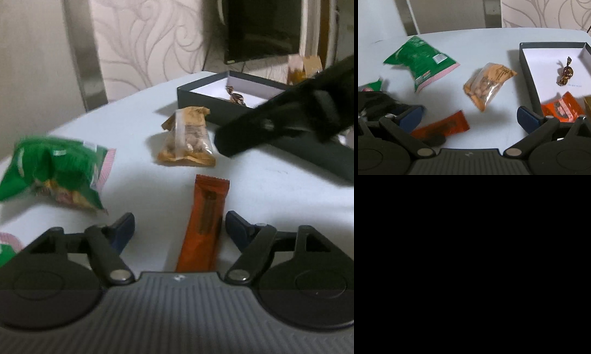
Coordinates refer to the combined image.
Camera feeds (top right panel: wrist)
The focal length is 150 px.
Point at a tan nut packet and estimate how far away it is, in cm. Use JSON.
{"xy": [488, 82], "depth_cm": 22.9}
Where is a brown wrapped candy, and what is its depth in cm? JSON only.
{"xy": [566, 72], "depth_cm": 23.4}
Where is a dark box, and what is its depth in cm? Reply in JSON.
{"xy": [528, 67], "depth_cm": 21.7}
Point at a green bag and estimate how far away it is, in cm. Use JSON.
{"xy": [422, 62], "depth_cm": 26.0}
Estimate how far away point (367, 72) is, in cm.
35.0
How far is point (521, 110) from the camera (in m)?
0.12
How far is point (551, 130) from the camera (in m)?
0.07
